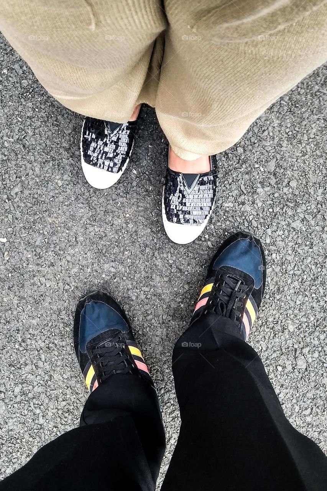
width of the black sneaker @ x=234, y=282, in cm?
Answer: 11.3cm
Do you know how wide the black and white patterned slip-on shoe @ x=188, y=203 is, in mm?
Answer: 96mm
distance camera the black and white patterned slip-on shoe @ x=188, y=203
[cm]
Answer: 77.7cm
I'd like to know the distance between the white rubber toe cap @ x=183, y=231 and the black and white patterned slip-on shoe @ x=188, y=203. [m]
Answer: 0.055m
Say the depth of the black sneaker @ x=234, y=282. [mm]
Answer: 817mm
